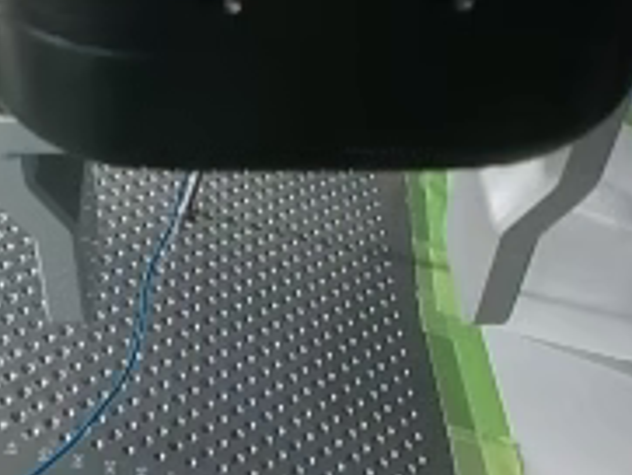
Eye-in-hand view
point x=204, y=441 depth (from camera): 66.7 cm.
camera-to-point x=204, y=221 distance: 83.5 cm.
depth to point x=553, y=333: 89.0 cm.
